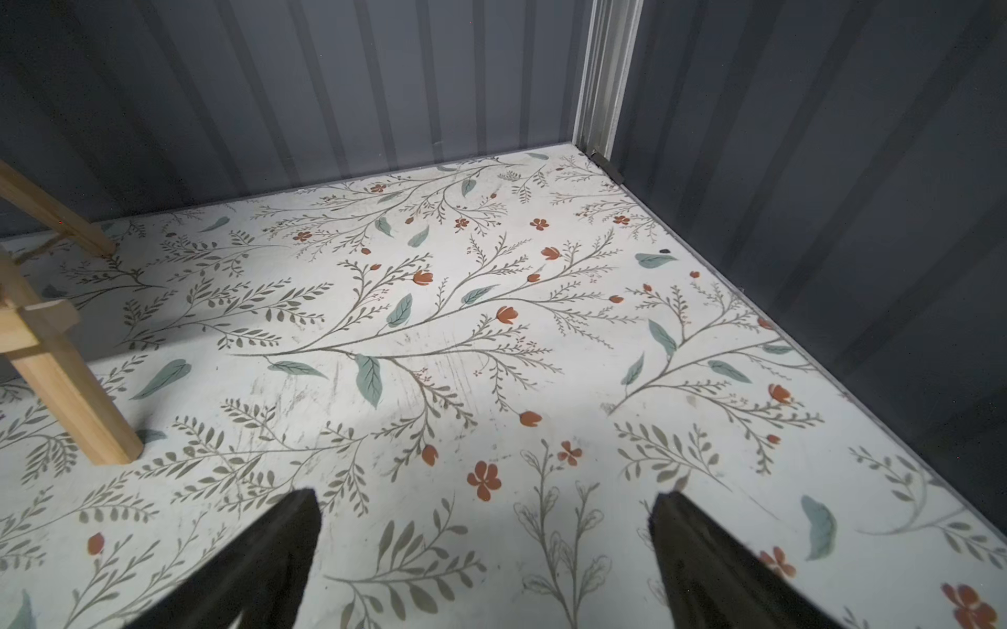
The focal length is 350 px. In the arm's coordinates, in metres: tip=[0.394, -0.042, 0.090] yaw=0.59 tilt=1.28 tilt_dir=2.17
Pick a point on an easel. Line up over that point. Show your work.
Easel: pixel (103, 435)
Where the gripper would land: (496, 583)
Offset right in the picture ≈ -0.194 m
Offset up in the picture ≈ 0.049 m
Picture right, in the arm's axes = (cos(yaw), sin(yaw)) = (cos(0.59), sin(0.59)) = (0.831, 0.556)
Picture up, in the arm's axes = (-sin(yaw), cos(yaw)) = (-0.556, 0.831)
Move = offset right × picture right + offset up × picture up = -0.194 × (0.831, 0.556) + 0.049 × (-0.556, 0.831) = (-0.188, -0.067) m
Goal = tip + move = (0.394, -0.042) + (-0.188, -0.067) = (0.206, -0.109) m
Distance to move = √((-0.188)² + (-0.067)²) = 0.200 m
Already lined up (within 0.02 m)? 0.200 ≥ 0.02, so no
